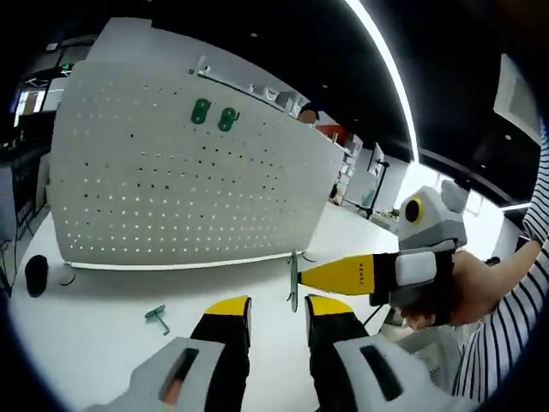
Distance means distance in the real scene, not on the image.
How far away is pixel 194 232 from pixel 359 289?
1.058 feet

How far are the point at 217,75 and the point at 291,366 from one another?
3192 mm

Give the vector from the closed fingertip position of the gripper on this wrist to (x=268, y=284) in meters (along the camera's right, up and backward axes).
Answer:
(-0.016, -0.122, -0.283)

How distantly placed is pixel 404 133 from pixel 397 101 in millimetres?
1333

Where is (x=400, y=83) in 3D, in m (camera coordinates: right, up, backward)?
(1.653, 1.701, -1.526)

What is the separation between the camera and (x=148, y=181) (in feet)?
0.80

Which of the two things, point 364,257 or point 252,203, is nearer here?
point 364,257

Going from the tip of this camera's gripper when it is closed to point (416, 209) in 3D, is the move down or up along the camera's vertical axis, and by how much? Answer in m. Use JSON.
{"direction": "up", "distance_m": 0.052}

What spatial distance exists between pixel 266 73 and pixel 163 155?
11.022ft

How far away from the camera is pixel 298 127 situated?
38.5 centimetres

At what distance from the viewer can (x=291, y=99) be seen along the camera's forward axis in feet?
8.29

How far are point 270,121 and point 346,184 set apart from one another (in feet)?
14.77

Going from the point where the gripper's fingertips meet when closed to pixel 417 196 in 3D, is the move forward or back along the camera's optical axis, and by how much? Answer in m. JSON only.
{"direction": "forward", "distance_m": 0.021}

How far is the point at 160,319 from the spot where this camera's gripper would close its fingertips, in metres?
0.23

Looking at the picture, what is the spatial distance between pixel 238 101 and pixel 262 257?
40.2 cm

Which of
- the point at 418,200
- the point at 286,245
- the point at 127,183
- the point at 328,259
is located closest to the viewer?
the point at 418,200

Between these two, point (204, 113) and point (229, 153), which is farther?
point (229, 153)

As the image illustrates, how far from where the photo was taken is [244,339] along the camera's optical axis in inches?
2.88

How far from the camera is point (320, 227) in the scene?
38.43 inches

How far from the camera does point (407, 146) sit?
375.2 centimetres

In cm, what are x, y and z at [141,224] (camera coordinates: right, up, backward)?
(-24.0, -2.3, -25.8)

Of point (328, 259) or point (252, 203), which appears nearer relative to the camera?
point (252, 203)

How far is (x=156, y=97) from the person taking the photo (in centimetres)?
19.0

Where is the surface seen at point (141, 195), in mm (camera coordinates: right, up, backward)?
(-225, 27, -242)

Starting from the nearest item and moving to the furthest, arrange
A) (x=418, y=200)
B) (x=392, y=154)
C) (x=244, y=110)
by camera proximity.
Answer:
(x=418, y=200), (x=244, y=110), (x=392, y=154)

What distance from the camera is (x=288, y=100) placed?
8.221 feet

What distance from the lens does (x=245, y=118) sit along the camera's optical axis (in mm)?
301
